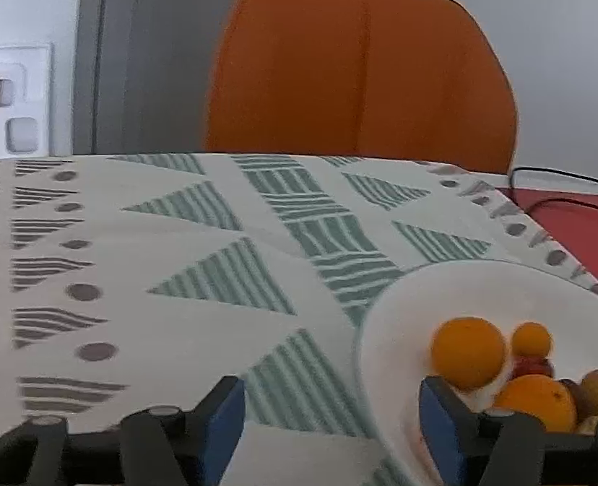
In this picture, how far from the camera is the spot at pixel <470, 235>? 40.6 cm
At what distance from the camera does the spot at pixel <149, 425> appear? 9.4 cm
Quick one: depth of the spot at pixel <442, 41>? 74.2 cm
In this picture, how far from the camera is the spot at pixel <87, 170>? 38.4 cm
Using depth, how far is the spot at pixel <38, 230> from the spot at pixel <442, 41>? 64.2 cm
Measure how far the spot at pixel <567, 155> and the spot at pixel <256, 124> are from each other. 66.6 cm
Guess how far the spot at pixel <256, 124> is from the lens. 63.1 cm
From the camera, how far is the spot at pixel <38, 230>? 30.9 cm
